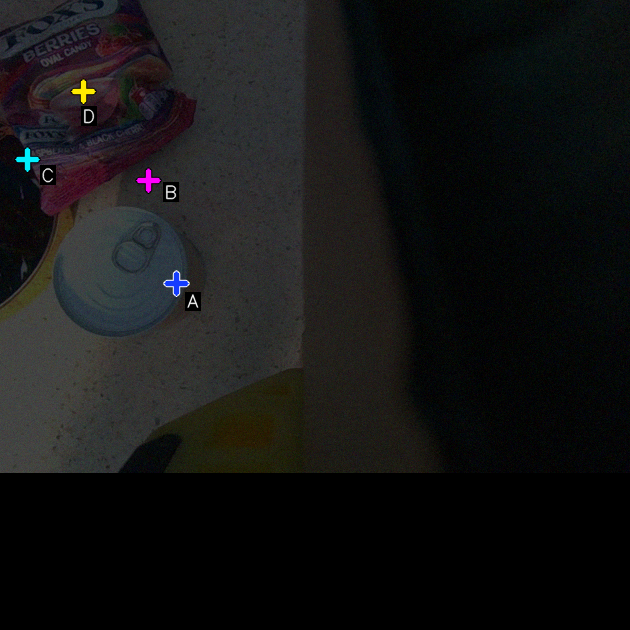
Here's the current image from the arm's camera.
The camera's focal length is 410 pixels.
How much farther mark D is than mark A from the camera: 1.7 inches.
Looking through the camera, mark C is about 11.0 inches away.
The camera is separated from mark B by 12.0 inches.
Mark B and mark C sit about 3.1 inches from each other.
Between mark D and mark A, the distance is 6.1 inches.
